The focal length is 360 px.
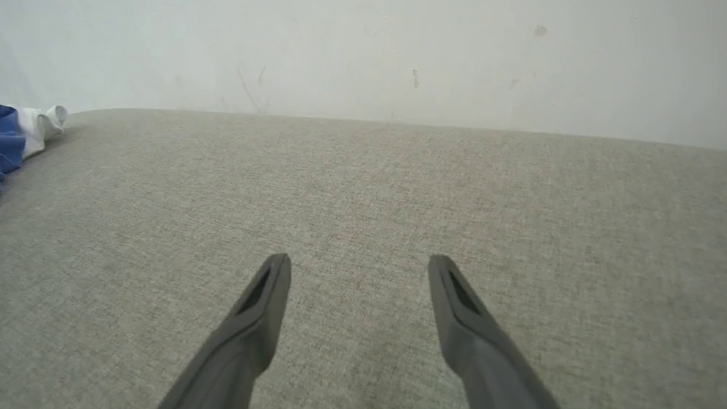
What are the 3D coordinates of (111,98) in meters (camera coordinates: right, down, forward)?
(-0.511, -0.215, 0.727)

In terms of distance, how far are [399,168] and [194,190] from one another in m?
0.133

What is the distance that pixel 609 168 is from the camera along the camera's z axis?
0.212 metres

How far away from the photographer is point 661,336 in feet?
0.384

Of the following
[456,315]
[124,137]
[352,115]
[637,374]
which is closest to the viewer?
[456,315]

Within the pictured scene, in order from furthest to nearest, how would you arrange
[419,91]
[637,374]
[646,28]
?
[419,91]
[646,28]
[637,374]

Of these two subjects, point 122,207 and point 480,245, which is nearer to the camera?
point 480,245

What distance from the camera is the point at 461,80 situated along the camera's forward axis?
0.398 meters

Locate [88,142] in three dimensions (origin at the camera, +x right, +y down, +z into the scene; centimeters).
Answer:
(-27.5, -6.2, 35.7)

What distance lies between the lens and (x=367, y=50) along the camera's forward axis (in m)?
0.424

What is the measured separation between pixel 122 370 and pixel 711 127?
0.465 m

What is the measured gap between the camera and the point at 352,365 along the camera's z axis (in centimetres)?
12.2

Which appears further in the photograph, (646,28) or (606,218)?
(646,28)

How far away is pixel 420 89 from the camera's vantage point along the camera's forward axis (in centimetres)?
42.5

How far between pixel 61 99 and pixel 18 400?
0.948 m

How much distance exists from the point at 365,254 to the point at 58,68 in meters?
0.916

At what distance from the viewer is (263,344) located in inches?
3.13

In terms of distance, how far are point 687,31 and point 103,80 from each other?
0.880 metres

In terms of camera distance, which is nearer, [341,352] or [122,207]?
[341,352]

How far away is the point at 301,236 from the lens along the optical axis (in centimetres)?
18.2

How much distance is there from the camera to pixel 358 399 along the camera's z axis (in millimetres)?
112

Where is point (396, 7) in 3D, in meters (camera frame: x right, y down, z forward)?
(0.034, -0.204, 0.381)

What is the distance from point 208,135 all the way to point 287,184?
0.143 m
